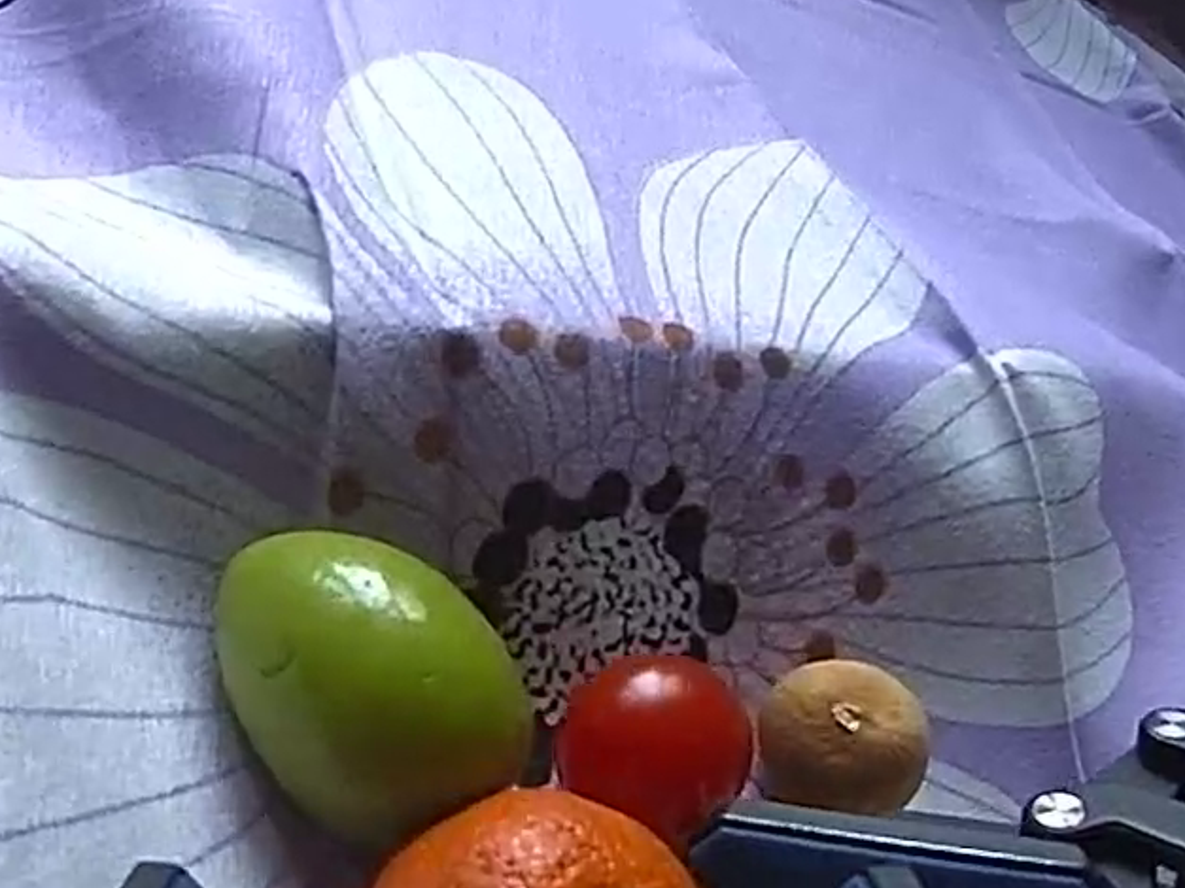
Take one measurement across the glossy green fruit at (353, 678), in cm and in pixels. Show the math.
True size ≈ 3.3 cm
Opposite edges: (242, 738), (478, 611)
Size in the image = √((478 − 242)² + (738 − 611)²) = 268 px
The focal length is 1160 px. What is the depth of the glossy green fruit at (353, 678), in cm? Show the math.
Distance from the camera = focal length × true size / size in the image = 1160 × 3.3 / 268 = 14.3 cm
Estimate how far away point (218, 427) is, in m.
0.15
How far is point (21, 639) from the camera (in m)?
0.12
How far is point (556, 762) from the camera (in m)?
0.16
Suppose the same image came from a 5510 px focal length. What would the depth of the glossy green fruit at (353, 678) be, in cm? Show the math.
Distance from the camera = focal length × true size / size in the image = 5510 × 3.3 / 268 = 67.8 cm
